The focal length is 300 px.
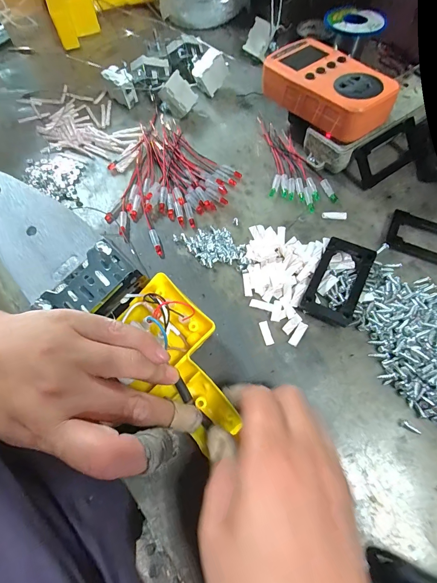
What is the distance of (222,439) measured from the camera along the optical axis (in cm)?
18.2

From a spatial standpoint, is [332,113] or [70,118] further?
[70,118]

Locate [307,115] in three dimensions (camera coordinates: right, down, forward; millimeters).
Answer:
(86, -170, 285)

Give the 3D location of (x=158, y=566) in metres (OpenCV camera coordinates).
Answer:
(-0.038, 0.172, 0.185)

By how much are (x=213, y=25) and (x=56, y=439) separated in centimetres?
54.0

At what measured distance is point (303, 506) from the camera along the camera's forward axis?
13.0 centimetres

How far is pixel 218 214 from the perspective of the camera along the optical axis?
0.29m

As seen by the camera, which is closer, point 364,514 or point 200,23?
point 364,514

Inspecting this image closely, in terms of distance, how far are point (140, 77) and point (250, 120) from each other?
0.457ft

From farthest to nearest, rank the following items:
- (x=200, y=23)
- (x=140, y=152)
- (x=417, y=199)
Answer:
(x=200, y=23) > (x=140, y=152) > (x=417, y=199)

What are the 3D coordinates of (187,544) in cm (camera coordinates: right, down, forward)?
(-2.0, 16.3, 19.0)

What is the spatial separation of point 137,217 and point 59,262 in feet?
0.33

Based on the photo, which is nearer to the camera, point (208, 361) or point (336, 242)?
point (208, 361)

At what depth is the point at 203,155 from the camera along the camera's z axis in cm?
32.8

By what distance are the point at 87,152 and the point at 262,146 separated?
0.651ft

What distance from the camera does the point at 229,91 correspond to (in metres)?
0.37

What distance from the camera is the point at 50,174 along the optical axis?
32.3 cm

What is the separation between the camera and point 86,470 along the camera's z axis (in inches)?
5.63

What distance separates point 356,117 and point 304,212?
88 millimetres

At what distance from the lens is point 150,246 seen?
279 millimetres

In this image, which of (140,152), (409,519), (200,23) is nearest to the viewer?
(409,519)

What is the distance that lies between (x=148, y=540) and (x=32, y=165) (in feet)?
1.21

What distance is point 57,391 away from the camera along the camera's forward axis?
0.15 m
